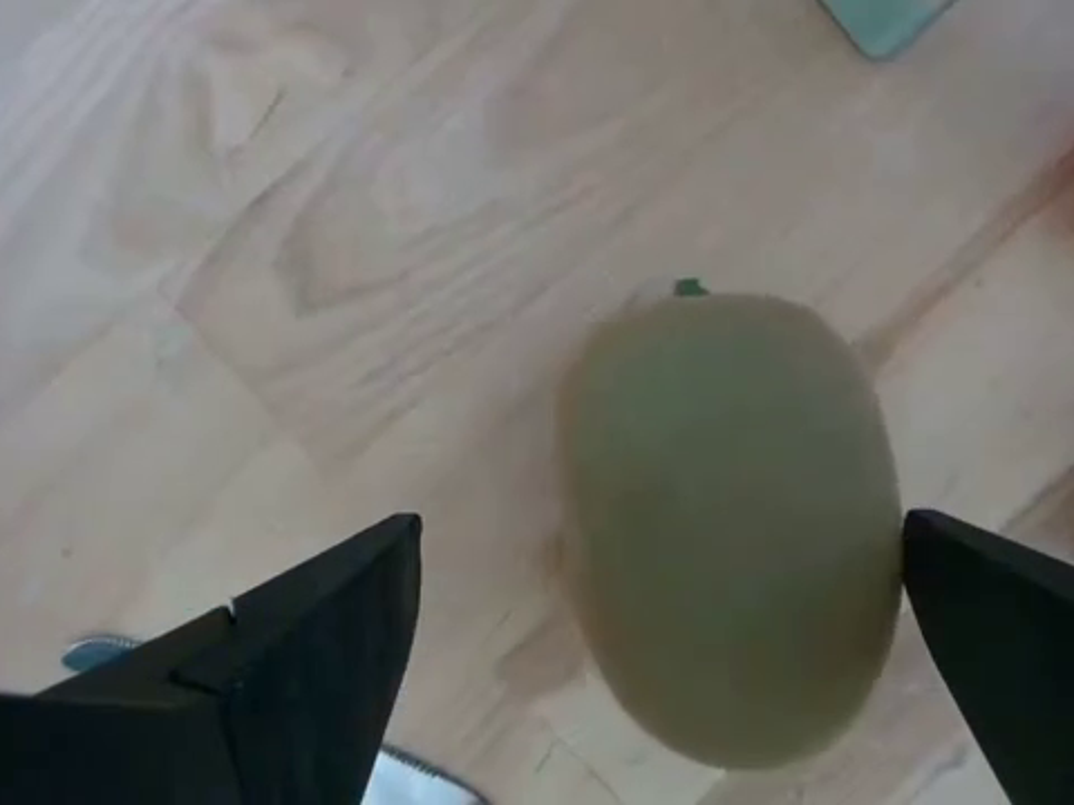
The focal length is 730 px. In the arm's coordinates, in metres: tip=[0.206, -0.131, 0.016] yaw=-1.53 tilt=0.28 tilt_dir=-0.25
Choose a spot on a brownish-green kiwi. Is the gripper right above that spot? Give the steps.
Brownish-green kiwi: at (732, 526)
Going straight down, the gripper lands at: (658, 535)
Error right in the image ~ 0.010 m
Error up in the image ~ 0.002 m
Image right, in the arm's axes = (cos(yaw), sin(yaw)) = (cos(-1.53), sin(-1.53)) = (0.041, -0.999)
Image up, in the arm's axes = (-sin(yaw), cos(yaw)) = (0.999, 0.041)
Move = error right * image right + error up * image up = 0.010 * (0.041, -0.999) + 0.002 * (0.999, 0.041) = (0.002, -0.010) m
Goal = tip + move = (0.206, -0.131) + (0.002, -0.010) = (0.208, -0.141) m
Length of the move = sqrt(0.002**2 + (-0.010)**2) = 0.010 m
Lined up (within 0.02 m)? 0.010 < 0.02, so yes
